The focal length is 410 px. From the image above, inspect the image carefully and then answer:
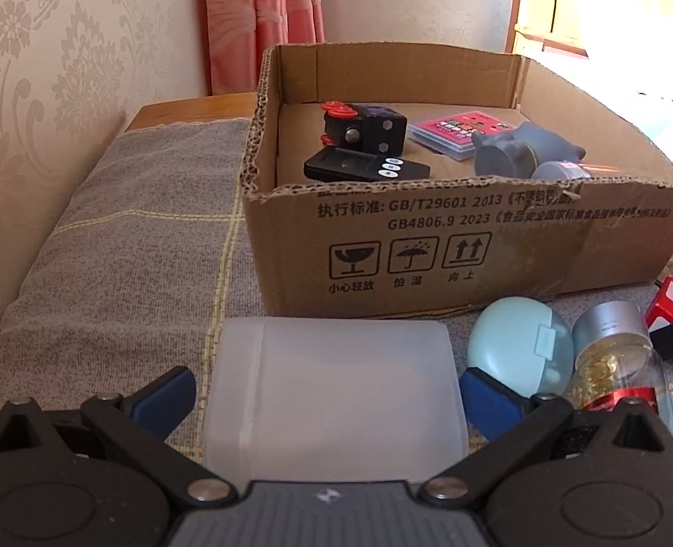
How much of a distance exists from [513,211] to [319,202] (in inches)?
3.09

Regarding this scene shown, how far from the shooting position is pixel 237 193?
0.860 ft

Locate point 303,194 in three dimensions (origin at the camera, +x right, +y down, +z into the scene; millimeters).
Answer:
(-11, -26, 134)

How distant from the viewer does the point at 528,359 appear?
0.505 feet

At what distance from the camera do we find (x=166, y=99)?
0.532m

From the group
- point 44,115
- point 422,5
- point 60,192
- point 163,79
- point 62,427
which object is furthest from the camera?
point 422,5

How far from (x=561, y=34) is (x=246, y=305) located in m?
1.426

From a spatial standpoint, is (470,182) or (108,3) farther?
(108,3)

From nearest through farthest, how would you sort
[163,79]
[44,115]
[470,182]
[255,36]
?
[470,182]
[44,115]
[163,79]
[255,36]

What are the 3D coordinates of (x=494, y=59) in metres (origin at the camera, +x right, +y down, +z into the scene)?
(0.154, -0.207, 0.332)

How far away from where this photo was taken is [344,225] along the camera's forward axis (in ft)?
0.480

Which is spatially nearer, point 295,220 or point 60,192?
point 295,220

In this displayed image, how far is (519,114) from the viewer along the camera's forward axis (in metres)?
0.357

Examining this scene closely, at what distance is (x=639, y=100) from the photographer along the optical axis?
34.13 inches

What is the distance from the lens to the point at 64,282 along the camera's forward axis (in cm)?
19.6

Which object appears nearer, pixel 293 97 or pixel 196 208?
pixel 196 208

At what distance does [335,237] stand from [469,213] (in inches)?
2.07

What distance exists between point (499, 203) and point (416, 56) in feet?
0.815

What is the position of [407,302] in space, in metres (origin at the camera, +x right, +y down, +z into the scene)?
(0.032, 0.013, 0.184)

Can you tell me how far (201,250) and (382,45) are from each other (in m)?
0.244

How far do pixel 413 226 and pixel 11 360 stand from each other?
21.2cm

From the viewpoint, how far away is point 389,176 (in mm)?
214

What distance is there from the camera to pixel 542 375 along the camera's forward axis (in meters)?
0.149
